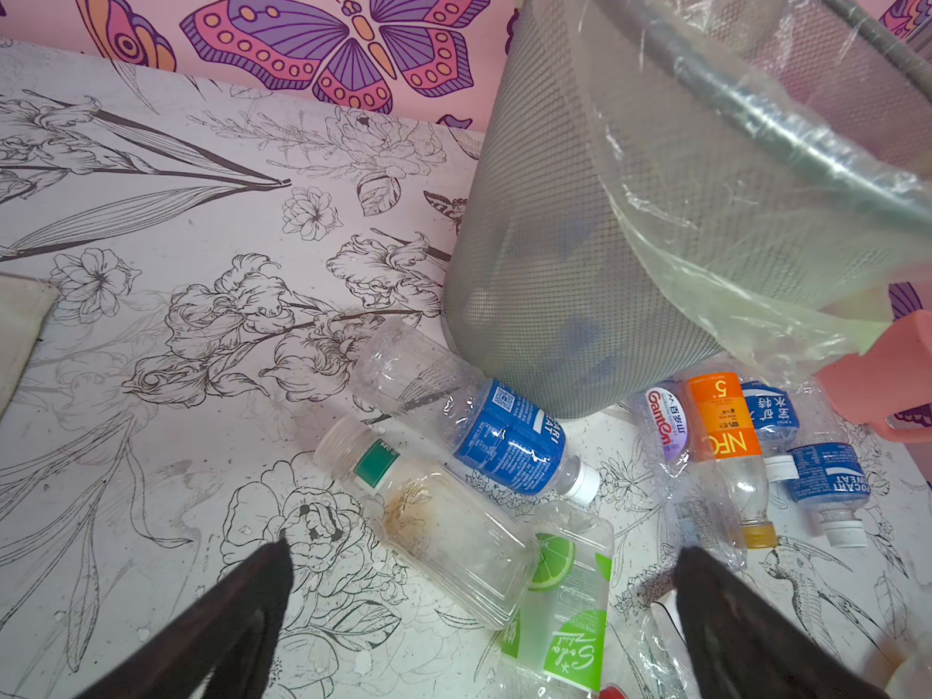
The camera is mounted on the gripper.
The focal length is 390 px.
### The distance from the gripper fingertips to the lime-label bottle located at (x=568, y=607) is what in cm? Leave out the unit.
20.0

